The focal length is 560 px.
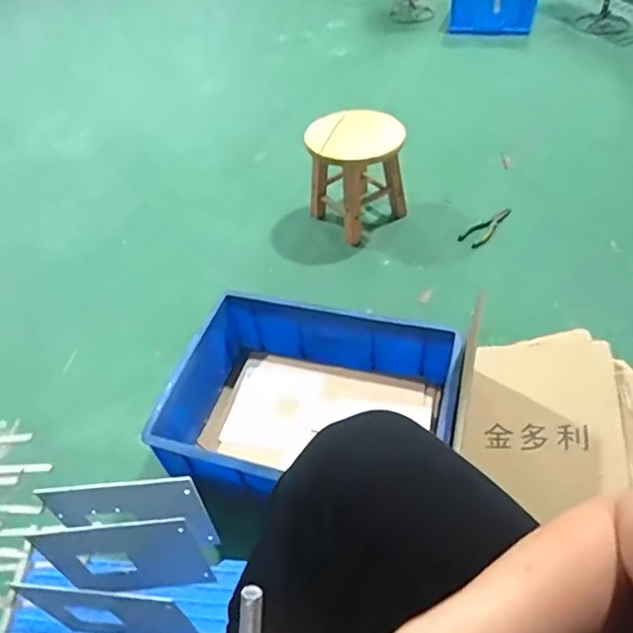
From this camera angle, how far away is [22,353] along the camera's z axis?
78.24 inches

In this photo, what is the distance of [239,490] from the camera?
0.94 m

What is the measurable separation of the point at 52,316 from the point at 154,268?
1.301 ft

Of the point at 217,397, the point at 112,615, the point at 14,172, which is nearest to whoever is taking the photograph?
the point at 112,615

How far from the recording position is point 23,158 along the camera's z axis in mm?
1946

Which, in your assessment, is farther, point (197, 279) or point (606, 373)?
point (197, 279)

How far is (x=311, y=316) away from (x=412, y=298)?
41.6 cm

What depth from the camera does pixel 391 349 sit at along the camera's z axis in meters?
1.10

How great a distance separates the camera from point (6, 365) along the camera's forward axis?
1.97 meters

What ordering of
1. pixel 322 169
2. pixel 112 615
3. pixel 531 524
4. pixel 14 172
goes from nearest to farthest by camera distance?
1. pixel 531 524
2. pixel 112 615
3. pixel 322 169
4. pixel 14 172

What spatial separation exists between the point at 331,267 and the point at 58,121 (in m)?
1.16

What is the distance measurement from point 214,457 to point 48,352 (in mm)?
1369

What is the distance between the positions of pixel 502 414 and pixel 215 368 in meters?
0.56

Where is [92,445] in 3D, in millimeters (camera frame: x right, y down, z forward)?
(-836, 482, 2081)

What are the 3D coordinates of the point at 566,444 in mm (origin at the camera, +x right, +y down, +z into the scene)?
(429, 221, 958)

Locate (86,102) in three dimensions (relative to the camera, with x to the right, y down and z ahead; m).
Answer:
(-0.799, -0.743, 1.932)

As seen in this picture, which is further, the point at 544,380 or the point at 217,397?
the point at 217,397

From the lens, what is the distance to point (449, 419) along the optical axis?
3.051 feet

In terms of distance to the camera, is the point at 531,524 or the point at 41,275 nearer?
the point at 531,524

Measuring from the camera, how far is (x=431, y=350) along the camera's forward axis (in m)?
1.05

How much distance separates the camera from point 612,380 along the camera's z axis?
1.02m

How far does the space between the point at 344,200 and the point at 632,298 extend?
75.8cm

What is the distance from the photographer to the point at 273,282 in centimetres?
160.6
